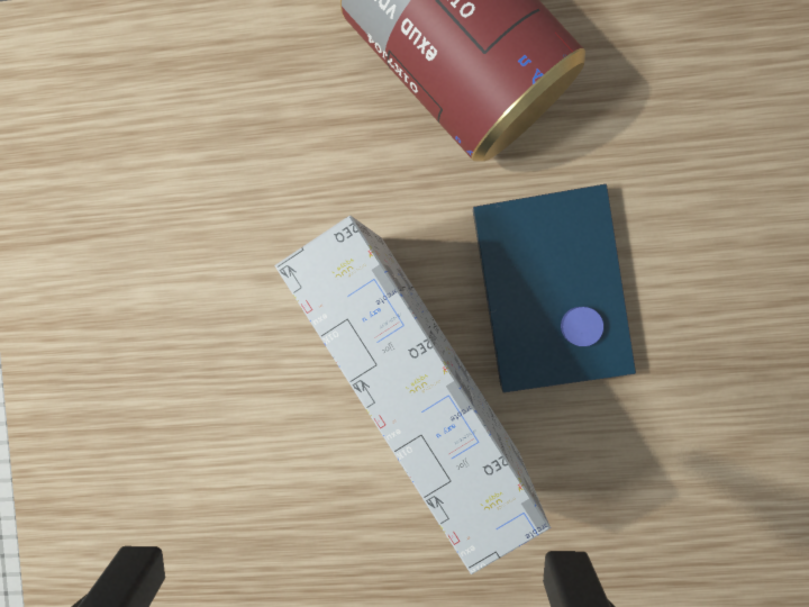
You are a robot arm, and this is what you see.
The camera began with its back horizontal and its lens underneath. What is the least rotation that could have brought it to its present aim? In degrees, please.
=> 5°
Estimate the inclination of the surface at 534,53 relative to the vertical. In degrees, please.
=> 79°
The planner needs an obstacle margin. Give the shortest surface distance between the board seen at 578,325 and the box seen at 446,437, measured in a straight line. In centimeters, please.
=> 1.1 centimetres
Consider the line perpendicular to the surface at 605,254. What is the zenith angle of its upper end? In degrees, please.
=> 0°
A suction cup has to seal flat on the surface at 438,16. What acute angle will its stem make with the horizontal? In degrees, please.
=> 70°
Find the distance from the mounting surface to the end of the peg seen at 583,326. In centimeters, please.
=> 0.6 centimetres
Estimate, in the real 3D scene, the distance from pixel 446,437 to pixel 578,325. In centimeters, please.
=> 11.6 centimetres
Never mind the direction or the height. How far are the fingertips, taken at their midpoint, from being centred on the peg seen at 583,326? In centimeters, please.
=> 9.7 centimetres
